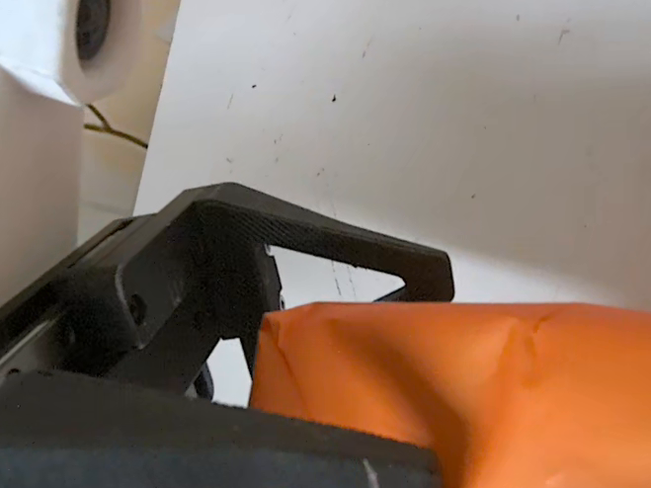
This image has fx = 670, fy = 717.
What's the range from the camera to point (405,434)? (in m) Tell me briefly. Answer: Point (405,434) is at a depth of 0.124 m.
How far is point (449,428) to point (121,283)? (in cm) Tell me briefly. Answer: Straight-line distance, point (449,428) to point (121,283): 8.8 cm.
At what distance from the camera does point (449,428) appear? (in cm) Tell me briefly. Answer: The range from the camera to point (449,428) is 11.8 cm.
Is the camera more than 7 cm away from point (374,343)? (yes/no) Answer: Yes
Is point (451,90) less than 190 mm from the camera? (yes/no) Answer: No
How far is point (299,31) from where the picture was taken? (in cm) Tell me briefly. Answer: Point (299,31) appears at a camera distance of 45.3 cm.
